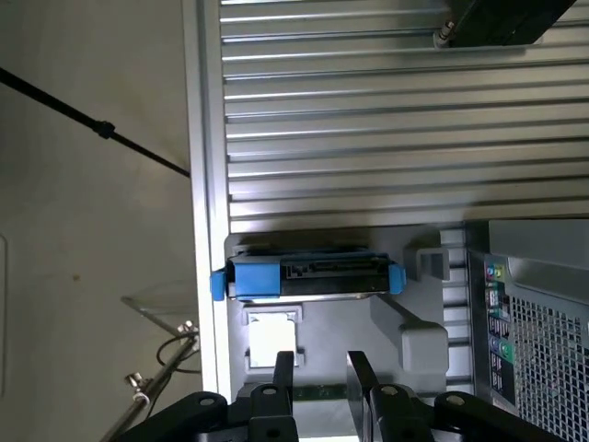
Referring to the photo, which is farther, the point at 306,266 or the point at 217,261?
the point at 217,261

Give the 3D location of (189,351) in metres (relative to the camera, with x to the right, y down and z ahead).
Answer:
(-0.223, 0.269, 0.770)

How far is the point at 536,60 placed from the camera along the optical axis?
1.201ft

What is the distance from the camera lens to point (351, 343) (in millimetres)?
359

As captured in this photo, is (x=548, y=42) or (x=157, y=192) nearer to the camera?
(x=548, y=42)

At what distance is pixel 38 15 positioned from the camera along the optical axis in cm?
120.8

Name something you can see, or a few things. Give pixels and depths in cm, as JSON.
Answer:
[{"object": "grey holder tray", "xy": [405, 341], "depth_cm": 22.4}, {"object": "small bright square chip", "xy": [271, 339], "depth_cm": 34.6}, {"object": "disk", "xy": [307, 275], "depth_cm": 21.1}, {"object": "open computer case", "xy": [544, 350], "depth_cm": 26.8}]

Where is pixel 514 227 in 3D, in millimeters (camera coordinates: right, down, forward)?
(169, 2, 274)

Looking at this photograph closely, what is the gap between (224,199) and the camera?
364mm

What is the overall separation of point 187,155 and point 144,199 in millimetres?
203

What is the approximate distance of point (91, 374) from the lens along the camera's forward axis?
1.198m

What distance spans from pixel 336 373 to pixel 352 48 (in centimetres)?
32.7

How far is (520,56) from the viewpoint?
36.6cm

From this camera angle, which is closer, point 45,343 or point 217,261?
point 217,261

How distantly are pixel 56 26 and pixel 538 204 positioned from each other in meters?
1.492

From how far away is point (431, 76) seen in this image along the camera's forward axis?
365 millimetres

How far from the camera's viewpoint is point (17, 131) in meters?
1.212

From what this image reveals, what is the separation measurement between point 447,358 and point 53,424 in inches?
57.32
